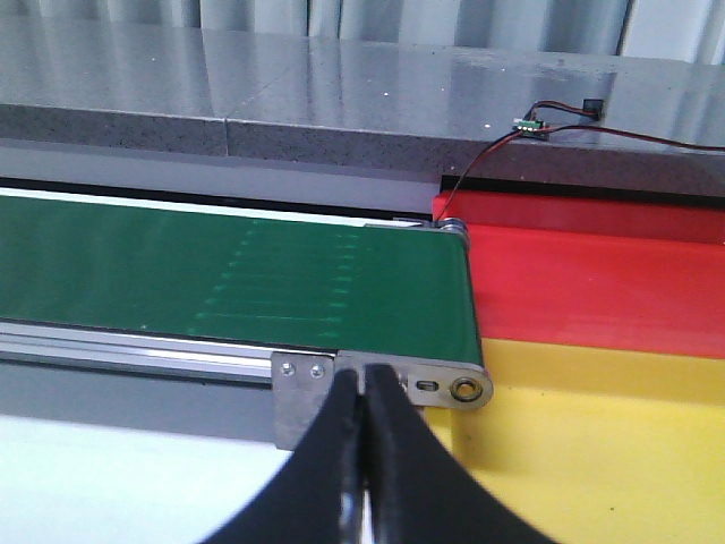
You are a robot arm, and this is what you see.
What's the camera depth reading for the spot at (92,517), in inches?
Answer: about 11.1 inches
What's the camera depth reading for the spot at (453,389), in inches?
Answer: about 11.3 inches
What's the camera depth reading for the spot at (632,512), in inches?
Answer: about 11.4 inches
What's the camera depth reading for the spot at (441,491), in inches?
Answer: about 2.8 inches
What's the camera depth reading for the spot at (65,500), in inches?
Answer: about 11.4 inches
